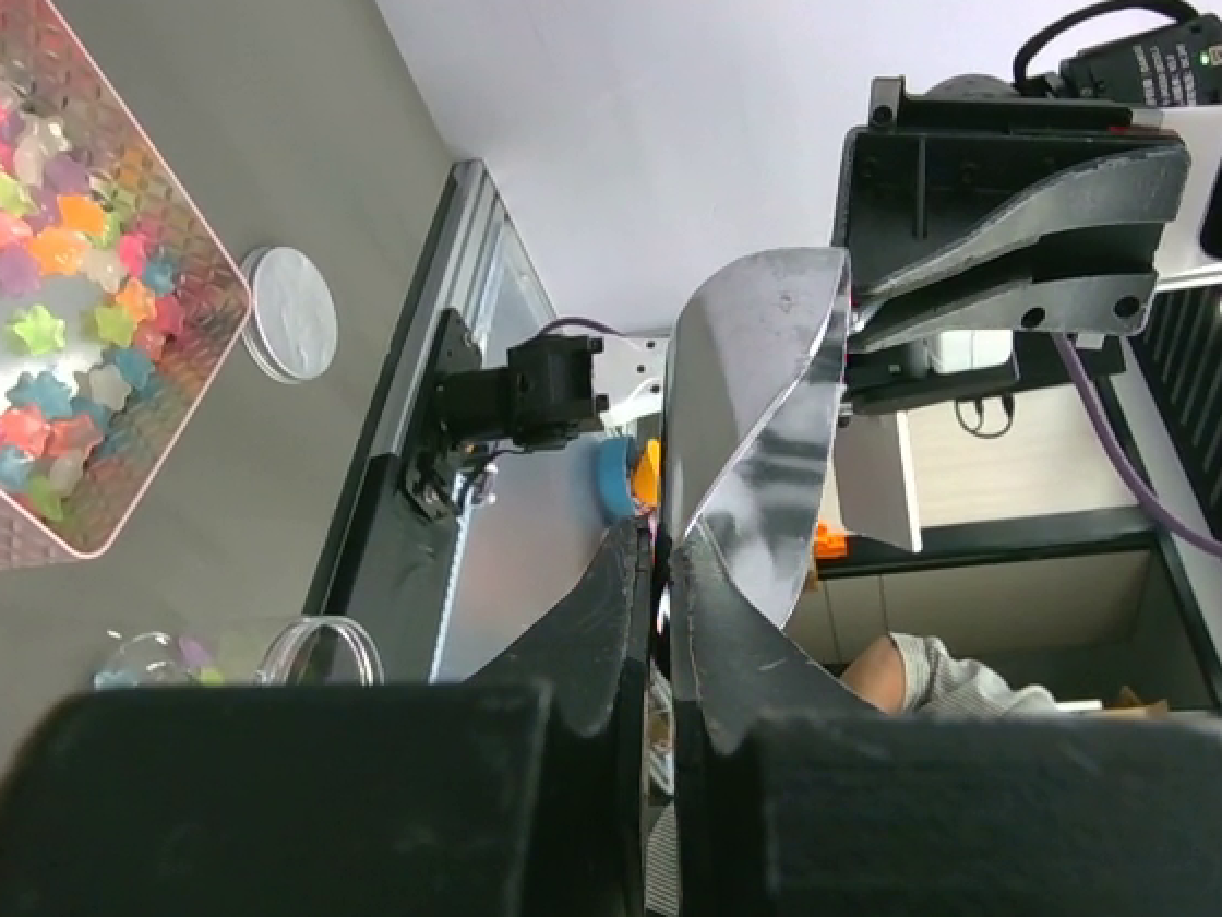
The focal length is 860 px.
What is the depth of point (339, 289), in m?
0.608
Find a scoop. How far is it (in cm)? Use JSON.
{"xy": [758, 424], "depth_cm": 13.3}
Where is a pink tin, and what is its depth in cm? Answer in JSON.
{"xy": [225, 304], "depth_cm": 44.2}
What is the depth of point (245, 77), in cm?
52.9
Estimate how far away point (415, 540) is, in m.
0.660
